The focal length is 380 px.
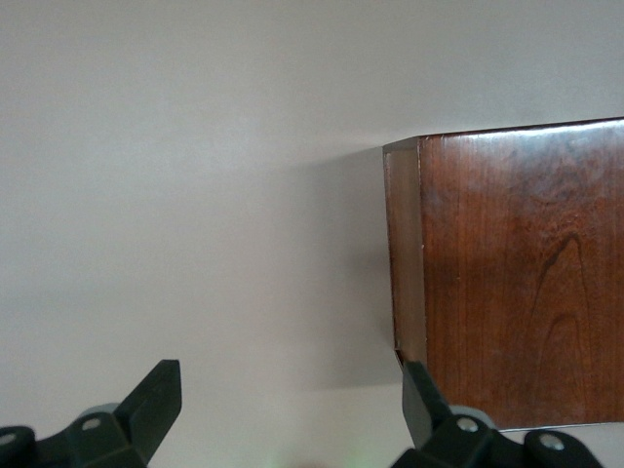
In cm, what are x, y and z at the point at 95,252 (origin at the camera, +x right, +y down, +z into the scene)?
(-36.6, 2.3, 62.4)

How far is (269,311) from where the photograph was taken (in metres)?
0.644

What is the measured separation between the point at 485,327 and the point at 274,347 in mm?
364

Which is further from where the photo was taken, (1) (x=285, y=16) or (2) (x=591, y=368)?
(1) (x=285, y=16)

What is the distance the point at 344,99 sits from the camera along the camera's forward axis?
0.575m

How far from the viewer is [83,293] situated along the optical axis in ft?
2.092

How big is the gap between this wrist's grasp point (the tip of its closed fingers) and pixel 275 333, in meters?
0.501

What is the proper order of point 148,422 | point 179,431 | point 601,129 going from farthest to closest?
point 179,431 → point 601,129 → point 148,422

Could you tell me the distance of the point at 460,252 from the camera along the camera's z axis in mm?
404

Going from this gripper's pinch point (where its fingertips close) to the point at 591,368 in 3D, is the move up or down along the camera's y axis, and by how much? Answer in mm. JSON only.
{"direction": "down", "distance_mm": 86}

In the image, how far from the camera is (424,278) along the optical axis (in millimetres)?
411

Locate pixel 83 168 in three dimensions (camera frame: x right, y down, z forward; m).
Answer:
(-0.369, -0.112, 0.598)

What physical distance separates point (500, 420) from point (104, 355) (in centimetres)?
62.8

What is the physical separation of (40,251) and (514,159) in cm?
71.1

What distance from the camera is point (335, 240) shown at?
61.9 cm

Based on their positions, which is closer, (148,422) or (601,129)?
(148,422)

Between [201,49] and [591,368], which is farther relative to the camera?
[201,49]

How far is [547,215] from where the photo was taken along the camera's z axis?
394 millimetres

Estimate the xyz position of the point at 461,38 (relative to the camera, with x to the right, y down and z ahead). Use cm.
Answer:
(21.8, -29.7, 55.7)

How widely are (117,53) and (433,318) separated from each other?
58.5cm

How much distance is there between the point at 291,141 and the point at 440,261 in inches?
12.04

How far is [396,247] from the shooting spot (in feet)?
1.849

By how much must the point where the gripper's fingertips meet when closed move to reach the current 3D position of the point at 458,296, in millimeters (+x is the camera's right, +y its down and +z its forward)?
(168, 2, 249)

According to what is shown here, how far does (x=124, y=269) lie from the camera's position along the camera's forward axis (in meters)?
0.630

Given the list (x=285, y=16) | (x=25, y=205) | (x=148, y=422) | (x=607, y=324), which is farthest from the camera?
(x=25, y=205)

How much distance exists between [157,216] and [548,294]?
1.833 ft

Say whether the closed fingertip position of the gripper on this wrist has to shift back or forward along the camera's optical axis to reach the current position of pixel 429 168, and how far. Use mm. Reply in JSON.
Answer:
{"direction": "forward", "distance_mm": 223}
